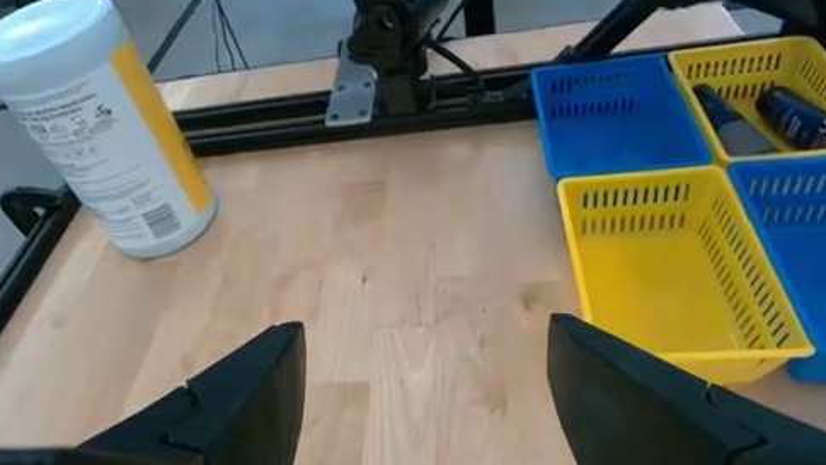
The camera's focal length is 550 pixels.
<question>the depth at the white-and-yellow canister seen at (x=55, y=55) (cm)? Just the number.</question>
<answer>37.8</answer>
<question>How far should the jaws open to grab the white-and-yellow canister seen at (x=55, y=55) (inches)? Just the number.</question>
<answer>3.9</answer>
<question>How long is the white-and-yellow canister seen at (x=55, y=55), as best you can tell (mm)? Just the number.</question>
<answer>224</answer>
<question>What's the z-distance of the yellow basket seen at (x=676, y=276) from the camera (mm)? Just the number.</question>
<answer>392</answer>
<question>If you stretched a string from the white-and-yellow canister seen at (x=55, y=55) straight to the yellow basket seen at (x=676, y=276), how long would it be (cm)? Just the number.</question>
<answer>46.3</answer>
